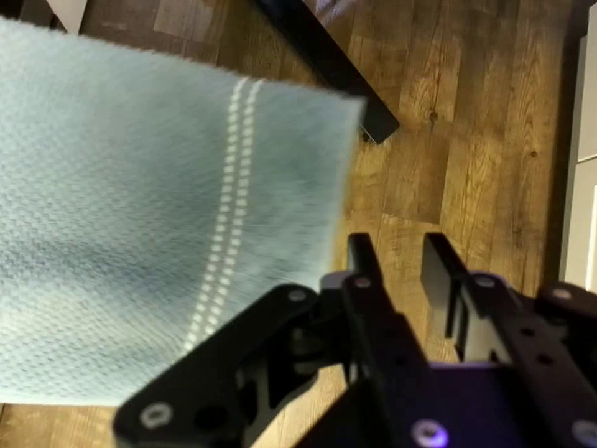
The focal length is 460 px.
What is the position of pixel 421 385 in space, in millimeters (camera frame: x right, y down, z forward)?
(22, 29, 80)

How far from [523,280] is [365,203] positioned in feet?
1.398

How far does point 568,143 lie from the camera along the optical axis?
112.7 centimetres

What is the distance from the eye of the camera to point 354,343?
99mm

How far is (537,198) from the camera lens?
1.095 m

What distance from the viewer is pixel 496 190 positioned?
108.1 cm

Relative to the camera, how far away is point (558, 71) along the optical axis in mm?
1150

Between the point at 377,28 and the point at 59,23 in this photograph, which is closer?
the point at 59,23

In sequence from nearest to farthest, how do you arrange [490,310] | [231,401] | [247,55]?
[231,401], [490,310], [247,55]

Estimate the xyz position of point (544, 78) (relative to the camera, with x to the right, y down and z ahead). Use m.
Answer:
(0.629, -0.373, 1.141)

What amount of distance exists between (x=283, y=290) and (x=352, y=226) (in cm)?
90.0

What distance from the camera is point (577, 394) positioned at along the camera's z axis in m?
0.076

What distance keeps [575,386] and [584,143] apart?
1186mm

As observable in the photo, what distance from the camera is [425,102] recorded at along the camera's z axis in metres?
1.076

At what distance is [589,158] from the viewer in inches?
40.81

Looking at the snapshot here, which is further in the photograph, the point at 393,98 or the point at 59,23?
the point at 393,98

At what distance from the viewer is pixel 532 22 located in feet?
3.788

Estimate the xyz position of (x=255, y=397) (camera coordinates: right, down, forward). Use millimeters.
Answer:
(-10, 39, 104)

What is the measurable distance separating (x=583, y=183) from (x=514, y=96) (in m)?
0.270

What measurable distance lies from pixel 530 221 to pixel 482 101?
0.317m

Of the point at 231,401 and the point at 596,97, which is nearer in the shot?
the point at 231,401

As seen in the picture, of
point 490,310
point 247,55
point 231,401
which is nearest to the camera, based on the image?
point 231,401

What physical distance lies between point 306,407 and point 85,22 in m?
0.951
